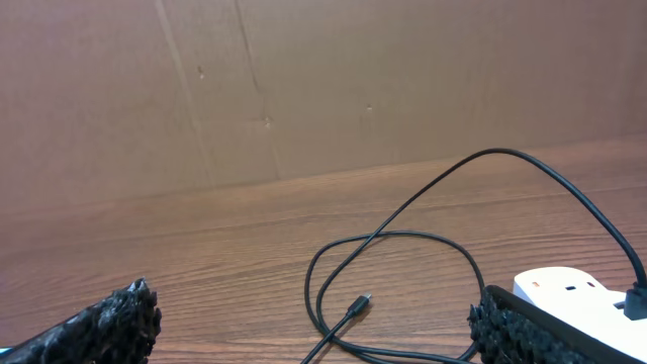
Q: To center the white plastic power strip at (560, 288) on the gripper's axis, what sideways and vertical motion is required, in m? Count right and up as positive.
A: [0.202, -0.126]
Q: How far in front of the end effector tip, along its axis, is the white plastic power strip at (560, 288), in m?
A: 0.142
